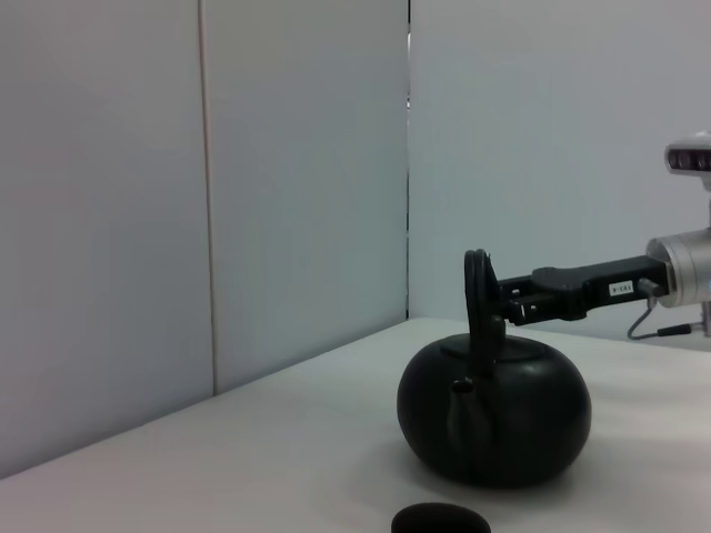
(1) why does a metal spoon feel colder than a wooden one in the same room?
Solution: metal conducts heat away from your hand faster than wood does, so it feels colder even at the same temperature.
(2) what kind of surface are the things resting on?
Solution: they're resting on a plain, smooth white surface.
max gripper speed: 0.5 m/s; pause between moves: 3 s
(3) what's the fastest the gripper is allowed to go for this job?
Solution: the gripper's top speed is set to 0.5 m/s.
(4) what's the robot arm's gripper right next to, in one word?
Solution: teapot
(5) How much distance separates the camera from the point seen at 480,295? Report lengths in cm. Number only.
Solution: 44.0
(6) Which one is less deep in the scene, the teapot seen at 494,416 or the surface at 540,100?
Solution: teapot seen at 494,416
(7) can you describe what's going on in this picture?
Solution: a robot arm reaches in from the right with a black gripper at the top of a round black pot with a spout. part of another dark round object shows at the bottom edge. everything sits on a white surface with pale panels behind it.
